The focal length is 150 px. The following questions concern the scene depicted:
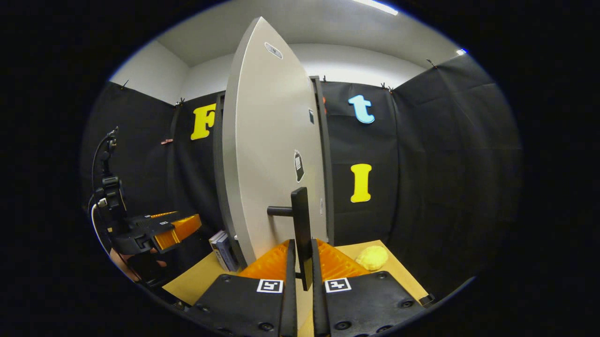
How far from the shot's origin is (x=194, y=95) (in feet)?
2.821

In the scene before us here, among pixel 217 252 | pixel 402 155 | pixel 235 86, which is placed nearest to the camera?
pixel 235 86

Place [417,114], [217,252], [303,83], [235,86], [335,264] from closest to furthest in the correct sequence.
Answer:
[335,264]
[235,86]
[303,83]
[217,252]
[417,114]

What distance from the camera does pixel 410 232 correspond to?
846 mm

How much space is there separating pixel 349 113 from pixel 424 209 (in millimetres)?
984

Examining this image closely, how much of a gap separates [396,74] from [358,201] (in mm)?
1602

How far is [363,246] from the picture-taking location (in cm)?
79.5

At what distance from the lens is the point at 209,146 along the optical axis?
2.690 ft

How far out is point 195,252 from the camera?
0.803 m

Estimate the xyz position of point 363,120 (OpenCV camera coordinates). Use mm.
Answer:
(479, -449, 1008)

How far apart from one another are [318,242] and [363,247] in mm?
899

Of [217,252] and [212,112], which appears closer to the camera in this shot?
[217,252]

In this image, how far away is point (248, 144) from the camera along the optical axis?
124mm

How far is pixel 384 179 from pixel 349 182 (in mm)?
313

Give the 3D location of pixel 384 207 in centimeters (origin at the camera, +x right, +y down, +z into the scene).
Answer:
(69.6, 33.3, 107.8)

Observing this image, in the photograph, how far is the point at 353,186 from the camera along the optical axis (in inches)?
41.72

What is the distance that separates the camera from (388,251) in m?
0.678

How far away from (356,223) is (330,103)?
3.578 ft

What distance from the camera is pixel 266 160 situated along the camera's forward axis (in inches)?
5.98

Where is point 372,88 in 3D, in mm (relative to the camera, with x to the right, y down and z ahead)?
(635, -841, 1008)

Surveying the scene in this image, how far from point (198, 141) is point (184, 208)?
553 millimetres

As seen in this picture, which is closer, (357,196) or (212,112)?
(212,112)

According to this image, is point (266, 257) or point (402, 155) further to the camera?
point (402, 155)
